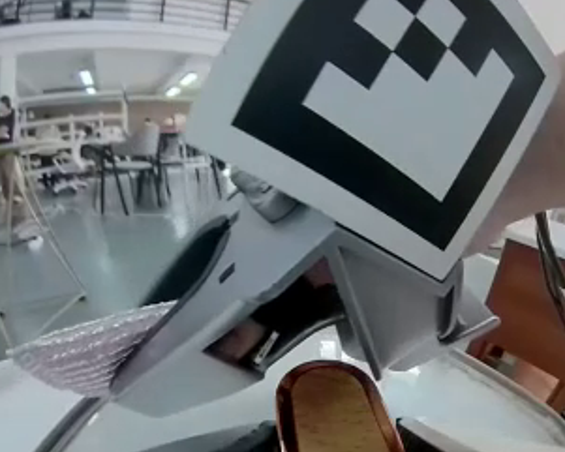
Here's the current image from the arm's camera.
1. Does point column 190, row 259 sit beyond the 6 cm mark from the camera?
yes
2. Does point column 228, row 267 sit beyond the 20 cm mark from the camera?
no
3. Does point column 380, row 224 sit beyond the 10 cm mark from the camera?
no
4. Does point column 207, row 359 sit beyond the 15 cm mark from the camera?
no
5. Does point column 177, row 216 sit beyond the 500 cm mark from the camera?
no
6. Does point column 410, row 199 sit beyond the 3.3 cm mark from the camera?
yes
